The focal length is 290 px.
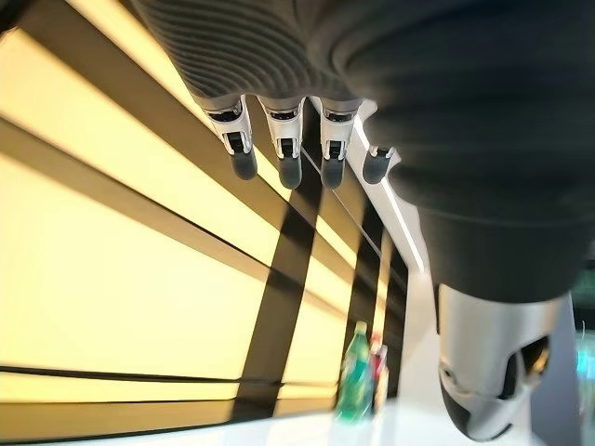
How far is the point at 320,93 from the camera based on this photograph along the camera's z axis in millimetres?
92

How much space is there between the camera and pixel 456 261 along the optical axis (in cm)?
9.4

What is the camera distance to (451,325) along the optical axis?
0.404 ft

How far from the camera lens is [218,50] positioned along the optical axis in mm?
80

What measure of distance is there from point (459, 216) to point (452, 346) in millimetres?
82

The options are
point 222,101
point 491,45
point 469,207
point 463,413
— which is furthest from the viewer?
point 463,413

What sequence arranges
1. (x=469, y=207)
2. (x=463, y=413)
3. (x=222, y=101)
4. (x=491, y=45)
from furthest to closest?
(x=463, y=413)
(x=222, y=101)
(x=469, y=207)
(x=491, y=45)

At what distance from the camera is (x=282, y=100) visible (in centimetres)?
10.5

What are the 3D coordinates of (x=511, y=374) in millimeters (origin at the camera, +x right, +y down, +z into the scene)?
(95, 62, 134)

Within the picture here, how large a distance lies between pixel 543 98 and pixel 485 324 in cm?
8.7

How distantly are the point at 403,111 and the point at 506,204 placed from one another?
0.106 ft

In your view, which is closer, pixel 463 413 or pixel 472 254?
pixel 472 254

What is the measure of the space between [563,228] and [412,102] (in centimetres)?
4.8

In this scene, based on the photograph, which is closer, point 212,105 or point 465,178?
point 465,178

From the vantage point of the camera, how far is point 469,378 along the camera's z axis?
0.140 meters

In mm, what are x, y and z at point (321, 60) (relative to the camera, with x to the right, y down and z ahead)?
(4, -44, 71)

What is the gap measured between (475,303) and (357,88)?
86 mm

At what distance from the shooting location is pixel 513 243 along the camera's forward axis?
3.05 inches

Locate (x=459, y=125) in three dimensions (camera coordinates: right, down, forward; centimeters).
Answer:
(3.3, -2.4, 6.1)

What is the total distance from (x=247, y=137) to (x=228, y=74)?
66 millimetres

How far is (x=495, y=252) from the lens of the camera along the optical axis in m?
0.082

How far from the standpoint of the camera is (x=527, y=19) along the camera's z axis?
4.7cm

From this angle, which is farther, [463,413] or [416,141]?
[463,413]
